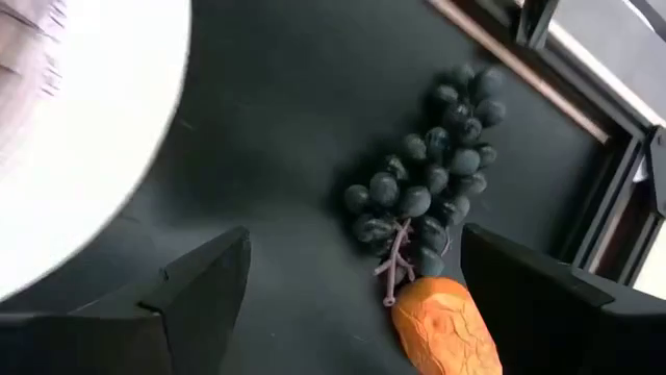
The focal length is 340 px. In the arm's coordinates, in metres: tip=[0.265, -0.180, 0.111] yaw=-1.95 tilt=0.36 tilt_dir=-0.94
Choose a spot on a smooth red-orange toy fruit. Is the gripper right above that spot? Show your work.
Smooth red-orange toy fruit: pixel (438, 321)
Where the gripper would land: (313, 204)
Gap right in the picture: about 0.075 m
Gap up in the picture: about -0.071 m
Picture right, in the arm's axes = (cos(yaw), sin(yaw)) = (cos(-1.95), sin(-1.95)) = (-0.370, -0.929)
Picture up, in the arm's axes = (-sin(yaw), cos(yaw)) = (0.929, -0.370)
Move = gap right * picture right + gap up * picture up = 0.075 * (-0.370, -0.929) + (-0.071) * (0.929, -0.370) = (-0.094, -0.043) m
Goal = tip + move = (0.265, -0.180) + (-0.094, -0.043) = (0.171, -0.223) m
Length of the move = sqrt((-0.094)^2 + (-0.043)^2) = 0.103 m
Lined up (within 0.02 m)? 0.103 >= 0.02, so no
